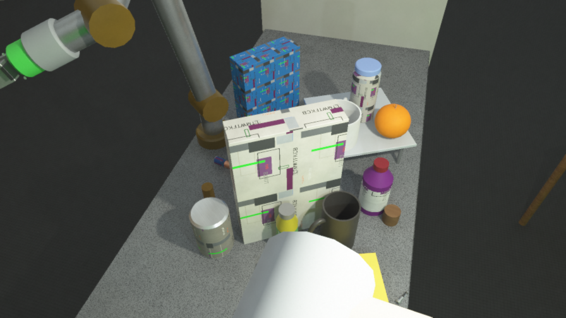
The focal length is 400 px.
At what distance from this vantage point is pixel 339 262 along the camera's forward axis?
0.26 m

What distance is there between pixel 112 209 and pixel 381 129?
1315 mm

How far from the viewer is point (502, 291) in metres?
1.46

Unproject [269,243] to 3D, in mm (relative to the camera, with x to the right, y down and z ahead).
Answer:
(-10, 60, 289)

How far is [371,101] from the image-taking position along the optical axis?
911 millimetres

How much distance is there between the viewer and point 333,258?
0.849 ft

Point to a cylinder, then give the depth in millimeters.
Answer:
[391,215], 830 millimeters

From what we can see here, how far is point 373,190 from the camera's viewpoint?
81.0cm

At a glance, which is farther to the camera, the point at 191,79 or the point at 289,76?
the point at 289,76

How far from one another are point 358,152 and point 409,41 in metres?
0.62

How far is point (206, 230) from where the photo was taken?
72.9cm

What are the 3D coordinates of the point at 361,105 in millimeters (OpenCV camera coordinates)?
(179, -122, 918)

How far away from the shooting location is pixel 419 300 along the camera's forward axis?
4.732 ft

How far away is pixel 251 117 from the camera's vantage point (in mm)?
661

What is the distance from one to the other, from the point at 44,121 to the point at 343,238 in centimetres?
200.7

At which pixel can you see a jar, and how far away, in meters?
(366,86), 0.880 meters

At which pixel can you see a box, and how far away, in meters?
(285, 164), 0.688 meters

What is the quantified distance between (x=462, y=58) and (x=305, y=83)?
68.26 inches

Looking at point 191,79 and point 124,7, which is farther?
point 191,79

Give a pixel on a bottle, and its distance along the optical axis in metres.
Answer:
(376, 187), 0.803 metres

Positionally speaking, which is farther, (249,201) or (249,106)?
(249,106)
